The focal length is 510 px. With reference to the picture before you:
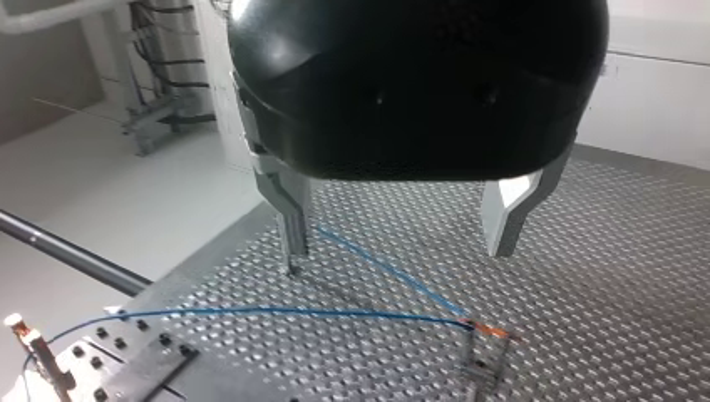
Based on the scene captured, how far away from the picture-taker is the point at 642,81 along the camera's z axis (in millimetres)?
1201

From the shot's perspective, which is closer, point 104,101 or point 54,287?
point 54,287

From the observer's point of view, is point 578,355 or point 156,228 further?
point 156,228

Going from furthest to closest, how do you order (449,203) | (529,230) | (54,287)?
(54,287) → (449,203) → (529,230)

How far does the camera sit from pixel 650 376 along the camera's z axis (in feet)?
1.679

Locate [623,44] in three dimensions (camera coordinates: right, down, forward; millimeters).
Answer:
(613, -402, 1190)

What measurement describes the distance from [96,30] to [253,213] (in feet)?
7.695

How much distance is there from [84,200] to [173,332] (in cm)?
170.7

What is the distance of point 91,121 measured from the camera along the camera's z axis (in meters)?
2.581

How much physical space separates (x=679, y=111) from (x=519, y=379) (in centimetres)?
98.0

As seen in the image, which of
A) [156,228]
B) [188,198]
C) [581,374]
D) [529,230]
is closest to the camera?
[581,374]

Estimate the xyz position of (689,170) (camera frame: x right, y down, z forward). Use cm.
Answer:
(52.7, -7.5, 81.9)

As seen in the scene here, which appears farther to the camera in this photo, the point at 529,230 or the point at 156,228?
the point at 156,228

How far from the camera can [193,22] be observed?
214.0 cm

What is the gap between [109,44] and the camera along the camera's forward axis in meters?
2.046

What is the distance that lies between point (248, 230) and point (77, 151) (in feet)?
6.580

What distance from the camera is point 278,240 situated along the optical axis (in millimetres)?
697

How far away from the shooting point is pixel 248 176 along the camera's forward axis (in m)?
2.126

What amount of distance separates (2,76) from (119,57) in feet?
2.460

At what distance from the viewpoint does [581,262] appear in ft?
2.127

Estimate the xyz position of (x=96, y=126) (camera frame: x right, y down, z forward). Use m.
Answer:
(-1.315, -0.449, 2.542)

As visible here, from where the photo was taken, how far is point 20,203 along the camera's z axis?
201.6 centimetres

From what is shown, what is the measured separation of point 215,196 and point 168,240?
28.3 centimetres
